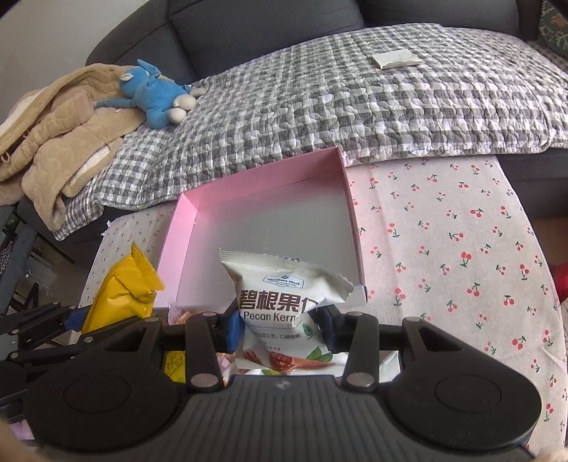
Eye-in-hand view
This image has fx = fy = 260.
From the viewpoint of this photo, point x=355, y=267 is 0.27 m away.
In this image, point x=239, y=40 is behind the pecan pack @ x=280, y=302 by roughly 0.51 m.
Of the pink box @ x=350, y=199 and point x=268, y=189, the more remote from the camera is point x=268, y=189.
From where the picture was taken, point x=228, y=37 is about 0.61 m away.
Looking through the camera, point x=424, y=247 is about 0.26 m away.
